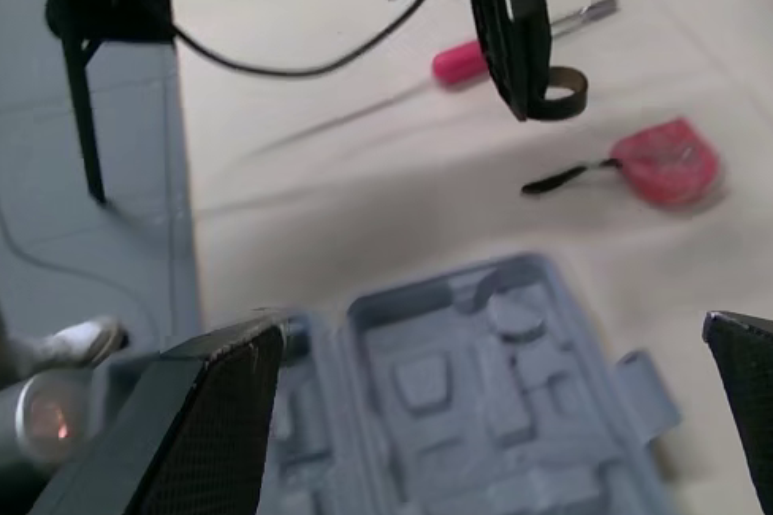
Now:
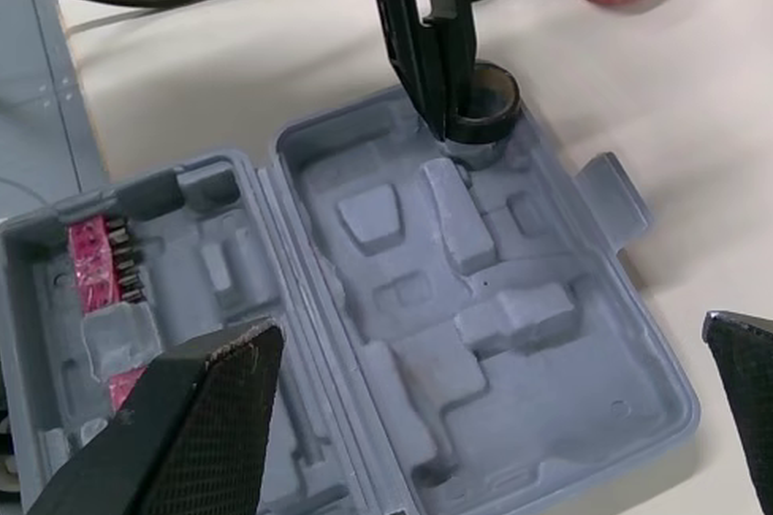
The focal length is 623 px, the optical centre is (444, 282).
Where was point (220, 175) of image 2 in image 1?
[296, 331]
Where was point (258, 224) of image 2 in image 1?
[322, 380]
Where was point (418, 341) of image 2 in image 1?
[452, 507]
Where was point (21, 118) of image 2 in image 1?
[135, 229]
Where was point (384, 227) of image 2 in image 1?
[433, 393]
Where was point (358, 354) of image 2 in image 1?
[395, 514]
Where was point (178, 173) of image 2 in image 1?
hidden
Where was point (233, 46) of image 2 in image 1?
[325, 216]
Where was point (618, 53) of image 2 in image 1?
[664, 250]
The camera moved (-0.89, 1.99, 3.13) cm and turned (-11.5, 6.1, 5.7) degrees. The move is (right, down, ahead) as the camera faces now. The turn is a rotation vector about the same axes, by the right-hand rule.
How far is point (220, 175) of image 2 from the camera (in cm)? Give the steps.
Same point in image 1: (296, 331)
Lens distortion: small
Corrected for the turn = (296, 331) rotated by (11.5, -6.1, -5.7) degrees = (223, 224)
Parallax in y = 224 - 175 = 49 px
Pixels from centre = 224 - 282 = -58 px
Depth = (focal length * move down - pixels from centre * move ahead) / parallax = (623 * 1.99 - (-58) * 3.13) / 49 = (1239.77 - (-181.54)) / 49 = 1421.31 / 49 = 29.0 cm
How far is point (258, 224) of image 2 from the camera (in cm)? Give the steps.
Same point in image 1: (322, 380)
Lens distortion: small
Corrected for the turn = (322, 380) rotated by (11.5, -6.1, -5.7) degrees = (258, 270)
Parallax in y = 270 - 224 = 46 px
Pixels from centre = 270 - 282 = -12 px
Depth = (focal length * move down - pixels from centre * move ahead) / parallax = (623 * 1.99 - (-12) * 3.13) / 46 = (1239.77 - (-37.56)) / 46 = 1277.33 / 46 = 27.8 cm
